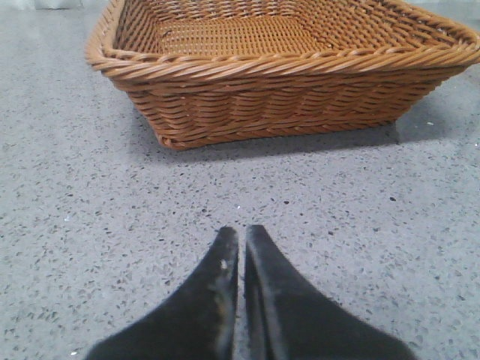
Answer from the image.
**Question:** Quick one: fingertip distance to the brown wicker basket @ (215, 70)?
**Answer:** 10.4 cm.

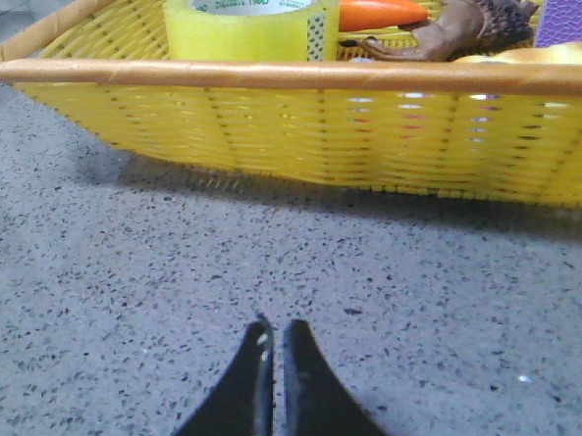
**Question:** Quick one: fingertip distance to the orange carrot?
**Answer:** 28.2 cm.

